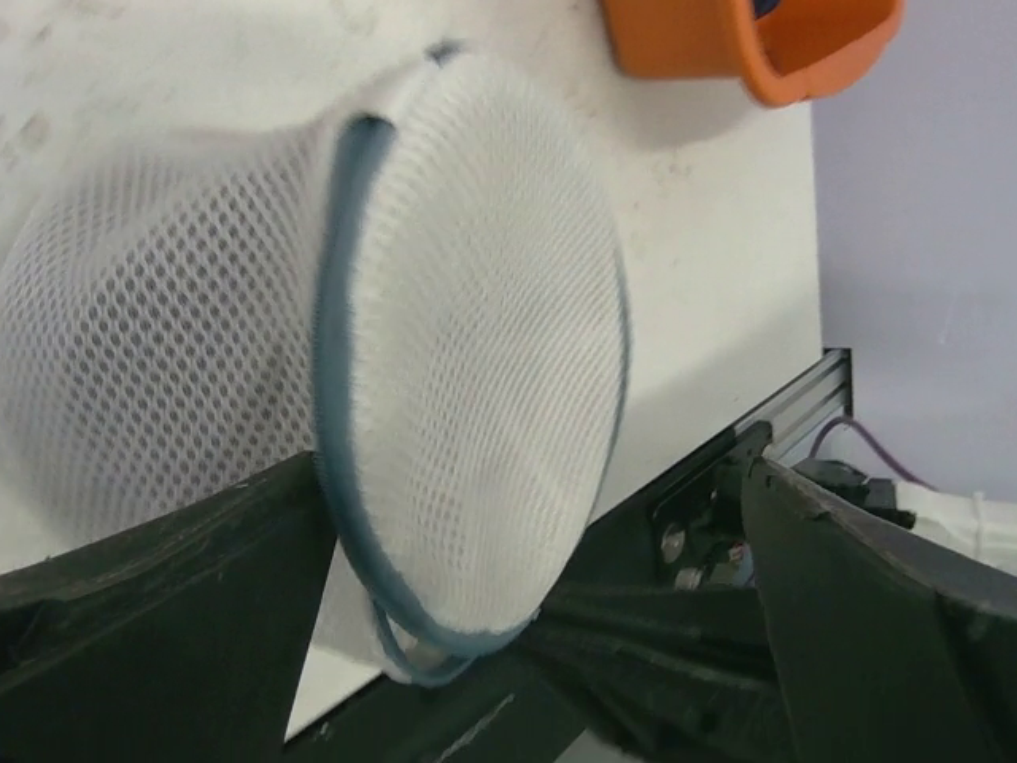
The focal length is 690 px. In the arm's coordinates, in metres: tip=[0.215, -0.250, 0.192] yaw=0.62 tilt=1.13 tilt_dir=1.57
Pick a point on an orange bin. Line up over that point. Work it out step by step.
Orange bin: pixel (669, 38)
Going straight down, the gripper lands at: (193, 414)
Error right in the picture ≈ 0.233 m
Error up in the picture ≈ 0.200 m
Picture right, in the arm's axes = (cos(yaw), sin(yaw)) = (cos(0.62), sin(0.62)) = (0.814, 0.581)
Picture up, in the arm's axes = (-sin(yaw), cos(yaw)) = (-0.581, 0.814)
Move = error right · picture right + error up · picture up = 0.233 · (0.814, 0.581) + 0.200 · (-0.581, 0.814) = (0.073, 0.298) m
Goal = tip + move = (0.215, -0.250) + (0.073, 0.298) = (0.288, 0.048) m
Length of the move = √(0.073² + 0.298²) = 0.307 m
Lined up before the move (within 0.02 m)? 0.307 ≥ 0.02, so no
